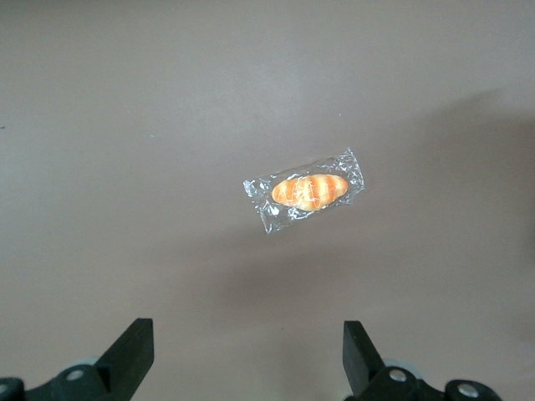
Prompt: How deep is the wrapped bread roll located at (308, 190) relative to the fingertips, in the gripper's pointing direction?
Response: Close to 41.8 cm.

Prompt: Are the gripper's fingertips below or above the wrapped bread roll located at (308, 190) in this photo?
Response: In the photo, the gripper's fingertips are below the wrapped bread roll located at (308, 190).

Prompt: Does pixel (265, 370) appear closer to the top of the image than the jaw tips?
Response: No.

